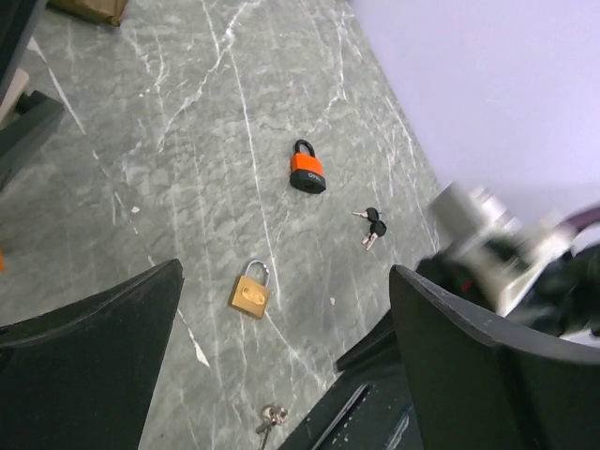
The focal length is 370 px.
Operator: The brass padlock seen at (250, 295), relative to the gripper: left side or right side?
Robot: Left
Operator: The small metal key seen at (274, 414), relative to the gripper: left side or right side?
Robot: Left
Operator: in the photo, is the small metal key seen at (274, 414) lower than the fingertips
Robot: Yes
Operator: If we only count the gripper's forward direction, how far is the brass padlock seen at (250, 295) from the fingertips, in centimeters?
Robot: 9.4 cm
